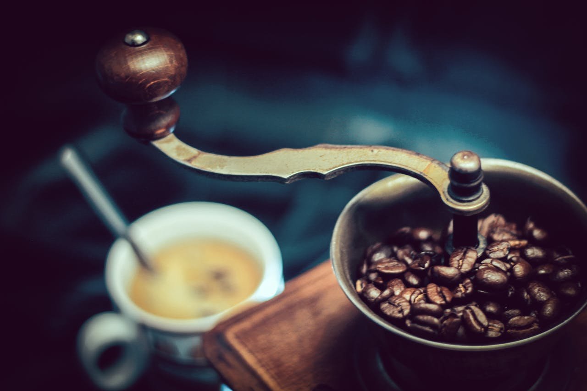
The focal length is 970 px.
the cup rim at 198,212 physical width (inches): 3
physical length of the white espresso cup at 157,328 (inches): 4
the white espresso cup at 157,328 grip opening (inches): 3
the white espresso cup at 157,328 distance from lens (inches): 16
